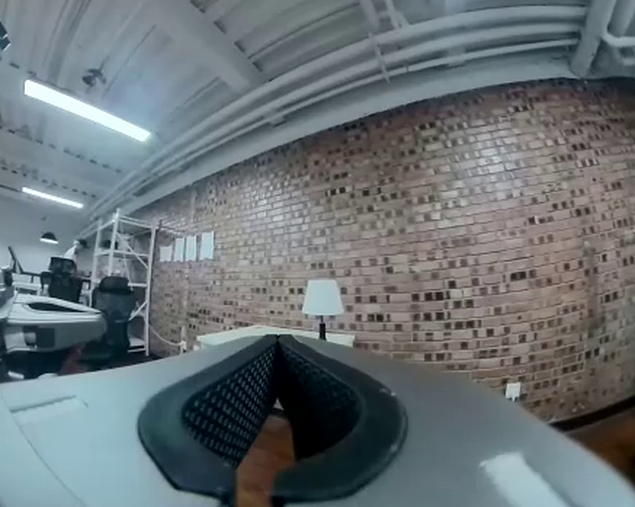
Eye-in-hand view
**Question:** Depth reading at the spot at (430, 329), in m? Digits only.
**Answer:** 1.27

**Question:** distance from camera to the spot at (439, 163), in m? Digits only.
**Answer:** 1.34

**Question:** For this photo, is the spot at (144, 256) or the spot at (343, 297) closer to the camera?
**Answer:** spot at (343, 297)

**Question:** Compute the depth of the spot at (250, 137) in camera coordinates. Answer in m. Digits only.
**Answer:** 2.07

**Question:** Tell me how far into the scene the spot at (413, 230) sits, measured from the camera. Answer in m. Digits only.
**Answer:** 1.38

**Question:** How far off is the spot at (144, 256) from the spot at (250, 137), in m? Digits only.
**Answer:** 2.22

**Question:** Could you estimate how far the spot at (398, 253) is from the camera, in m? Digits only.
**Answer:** 1.40

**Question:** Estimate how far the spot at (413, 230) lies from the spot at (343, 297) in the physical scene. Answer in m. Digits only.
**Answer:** 0.63

